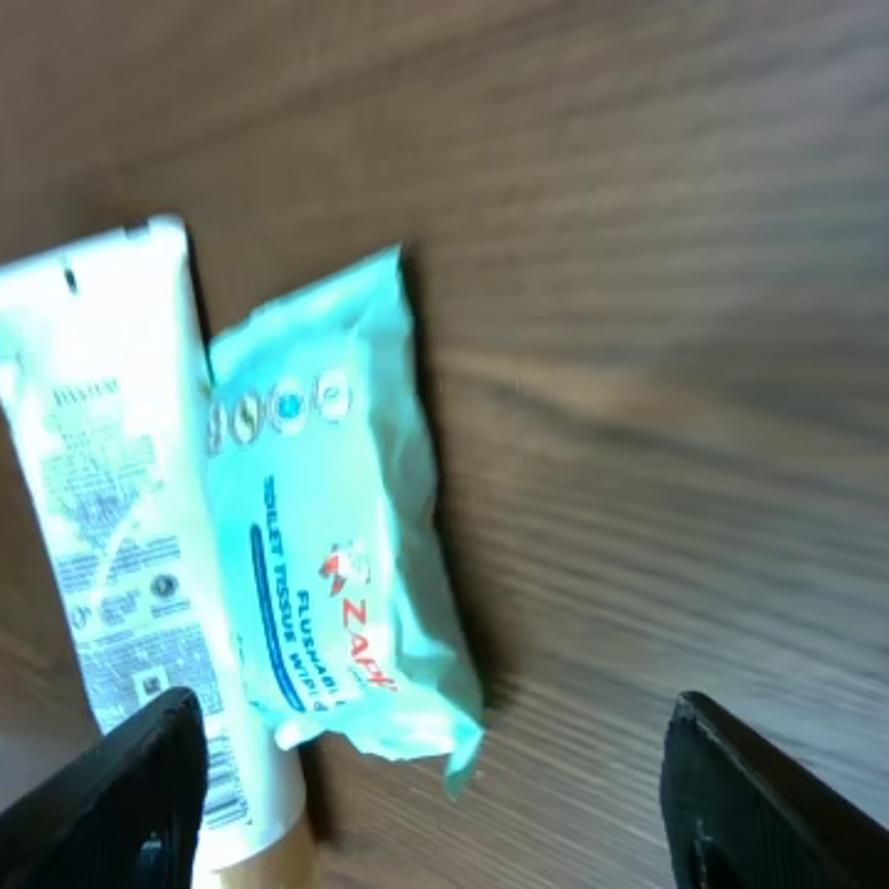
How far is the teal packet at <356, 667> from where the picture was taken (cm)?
It's about 19cm away.
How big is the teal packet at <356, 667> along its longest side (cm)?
around 12cm
